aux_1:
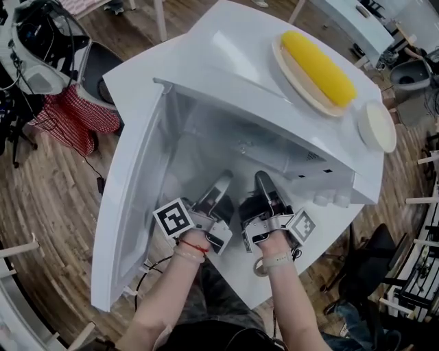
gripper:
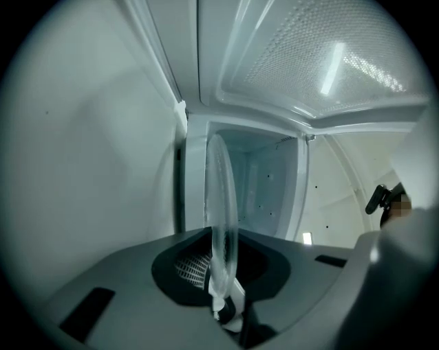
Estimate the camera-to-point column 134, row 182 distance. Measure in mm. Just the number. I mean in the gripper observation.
62
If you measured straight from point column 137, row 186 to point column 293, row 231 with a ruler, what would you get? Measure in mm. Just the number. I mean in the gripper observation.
267
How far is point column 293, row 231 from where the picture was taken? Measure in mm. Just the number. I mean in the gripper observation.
175
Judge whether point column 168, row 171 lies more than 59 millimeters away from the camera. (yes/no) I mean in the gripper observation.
yes
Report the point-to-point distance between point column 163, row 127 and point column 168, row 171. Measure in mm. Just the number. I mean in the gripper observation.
54
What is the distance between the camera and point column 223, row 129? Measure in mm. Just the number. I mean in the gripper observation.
173
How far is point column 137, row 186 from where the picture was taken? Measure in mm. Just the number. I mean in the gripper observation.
67
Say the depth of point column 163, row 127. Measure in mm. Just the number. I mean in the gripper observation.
103
